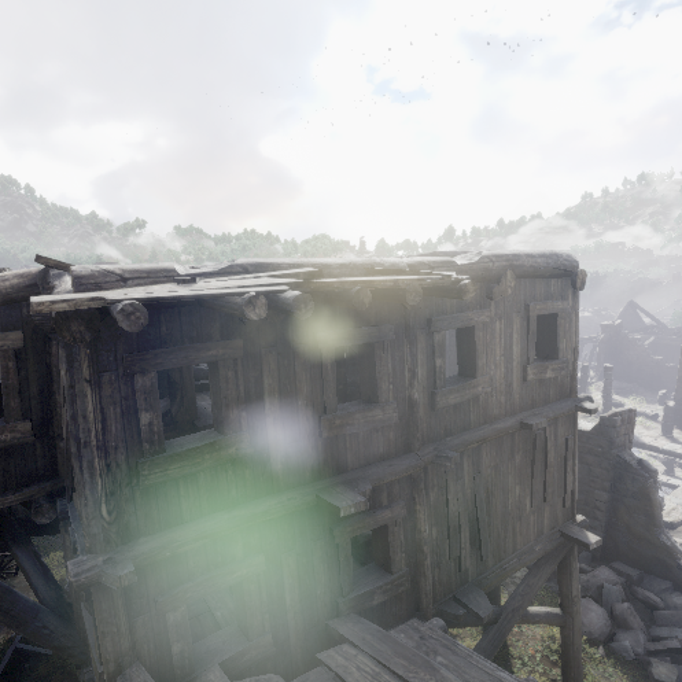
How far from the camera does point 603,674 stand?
424 inches

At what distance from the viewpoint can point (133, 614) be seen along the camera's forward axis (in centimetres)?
441

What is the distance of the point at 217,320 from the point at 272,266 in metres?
0.96

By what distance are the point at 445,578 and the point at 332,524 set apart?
2.77m

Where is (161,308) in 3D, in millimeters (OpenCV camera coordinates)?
(-1949, -342, 4627)

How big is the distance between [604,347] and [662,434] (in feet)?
49.7

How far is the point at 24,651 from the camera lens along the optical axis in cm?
941

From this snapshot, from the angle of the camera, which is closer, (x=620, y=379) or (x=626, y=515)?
(x=626, y=515)

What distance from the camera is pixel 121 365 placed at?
173 inches

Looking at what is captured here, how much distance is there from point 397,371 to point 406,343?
0.44m

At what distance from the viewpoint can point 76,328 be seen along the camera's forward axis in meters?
4.11

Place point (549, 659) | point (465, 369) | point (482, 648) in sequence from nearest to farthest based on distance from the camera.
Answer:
1. point (465, 369)
2. point (482, 648)
3. point (549, 659)

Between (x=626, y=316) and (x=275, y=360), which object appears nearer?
(x=275, y=360)

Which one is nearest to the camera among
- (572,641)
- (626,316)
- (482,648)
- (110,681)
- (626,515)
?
(110,681)

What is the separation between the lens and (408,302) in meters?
4.98

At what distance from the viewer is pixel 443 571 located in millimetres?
7363

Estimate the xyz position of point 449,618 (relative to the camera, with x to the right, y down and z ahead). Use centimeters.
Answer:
(179, 463, 711)

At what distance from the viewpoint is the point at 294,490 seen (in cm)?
557

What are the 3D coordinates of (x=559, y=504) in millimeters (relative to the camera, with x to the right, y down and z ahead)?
(4603, 3515, 9507)

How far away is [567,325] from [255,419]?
6788 mm

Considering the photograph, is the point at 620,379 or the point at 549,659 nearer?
the point at 549,659

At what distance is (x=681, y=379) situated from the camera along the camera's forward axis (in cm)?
2991

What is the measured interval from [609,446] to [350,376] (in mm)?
8828
